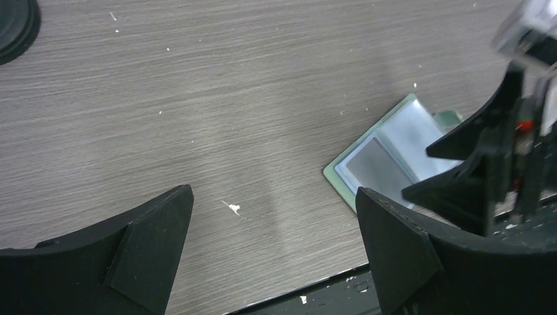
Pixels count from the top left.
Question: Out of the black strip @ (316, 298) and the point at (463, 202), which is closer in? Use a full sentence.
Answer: From the camera's viewpoint, the closer of the black strip @ (316, 298) and the point at (463, 202) is the point at (463, 202).

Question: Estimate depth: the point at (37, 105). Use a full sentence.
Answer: From the viewpoint of this photo, the point at (37, 105) is 277mm away.

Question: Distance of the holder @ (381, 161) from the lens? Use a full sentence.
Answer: The camera's distance to the holder @ (381, 161) comes out to 323mm.

